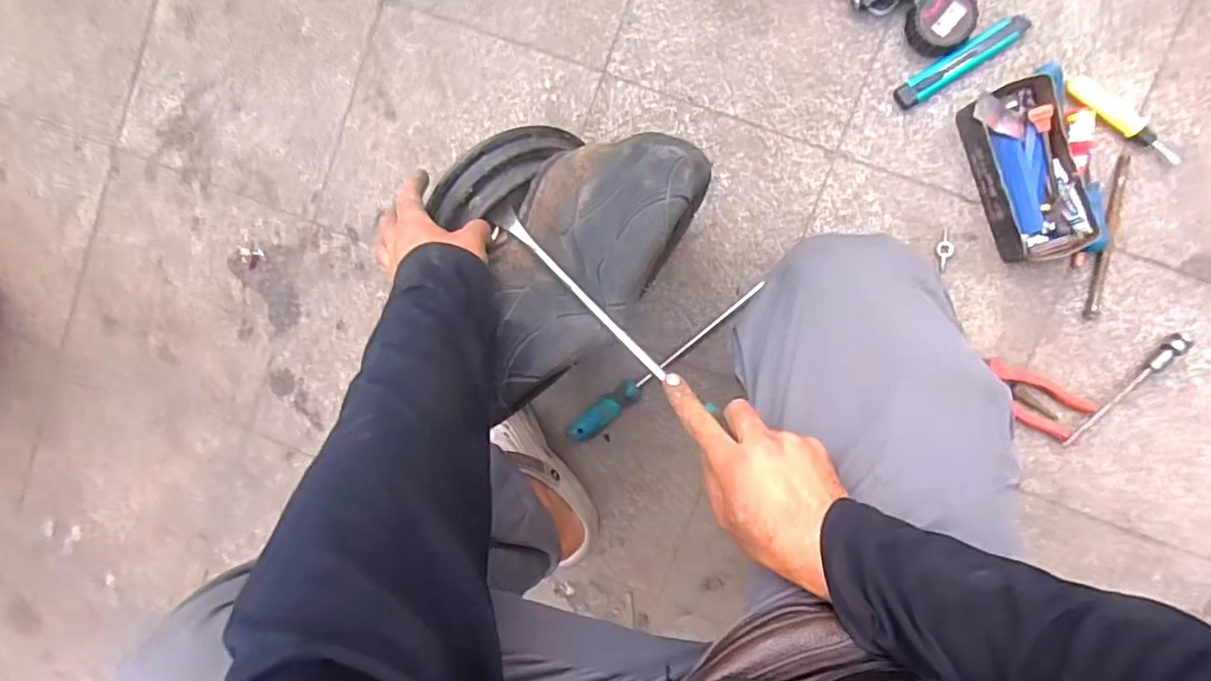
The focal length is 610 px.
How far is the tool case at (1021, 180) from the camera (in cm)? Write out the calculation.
Opposite edges: (996, 88), (1059, 258)
Real span parallel to the image plane ~ 20.4 cm
Apparent span = sqrt((1059 - 996)**2 + (258 - 88)**2) = 181 px
Distance from the camera = focal length * real span / apparent span = 610 * 20.4 / 181 = 68.8 cm
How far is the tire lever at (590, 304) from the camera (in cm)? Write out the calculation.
Opposite edges: (499, 214), (667, 380)
Real span parallel to the image plane ~ 20.2 cm
Apparent span = sqrt((667 - 499)**2 + (380 - 214)**2) = 236 px
Distance from the camera = focal length * real span / apparent span = 610 * 20.2 / 236 = 52.2 cm
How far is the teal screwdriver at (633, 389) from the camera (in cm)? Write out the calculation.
Opposite edges: (577, 441), (758, 282)
Real span parallel to the image plane ~ 29.7 cm
Apparent span = sqrt((758 - 577)**2 + (441 - 282)**2) = 241 px
Distance from the camera = focal length * real span / apparent span = 610 * 29.7 / 241 = 75.2 cm
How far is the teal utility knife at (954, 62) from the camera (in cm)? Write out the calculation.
Opposite edges: (896, 103), (1028, 19)
Real span parallel to the image plane ~ 17.9 cm
Apparent span = sqrt((1028 - 896)**2 + (103 - 19)**2) = 156 px
Distance from the camera = focal length * real span / apparent span = 610 * 17.9 / 156 = 70.0 cm
